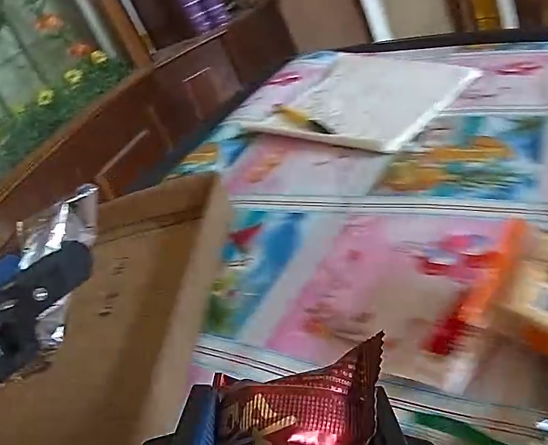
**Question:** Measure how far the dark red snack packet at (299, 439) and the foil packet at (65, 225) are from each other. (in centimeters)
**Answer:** About 15.9 cm.

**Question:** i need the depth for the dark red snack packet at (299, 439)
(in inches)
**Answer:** About 3.8 in.

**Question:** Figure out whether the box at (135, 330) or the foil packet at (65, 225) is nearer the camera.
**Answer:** The foil packet.

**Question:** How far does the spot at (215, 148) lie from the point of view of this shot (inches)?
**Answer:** About 21.0 in.

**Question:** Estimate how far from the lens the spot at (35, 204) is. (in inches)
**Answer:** About 42.5 in.

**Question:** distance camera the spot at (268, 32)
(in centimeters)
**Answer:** About 164.7 cm.

